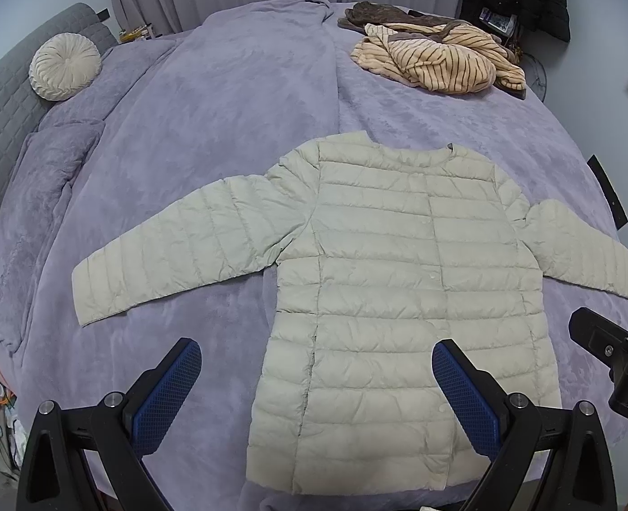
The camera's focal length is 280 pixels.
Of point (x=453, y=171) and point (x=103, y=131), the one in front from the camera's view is point (x=453, y=171).
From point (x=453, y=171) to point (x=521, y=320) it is 27.4 centimeters.
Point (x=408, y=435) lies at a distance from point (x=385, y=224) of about 28.4 centimeters.
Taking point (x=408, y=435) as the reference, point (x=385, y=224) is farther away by 14.2 centimeters.
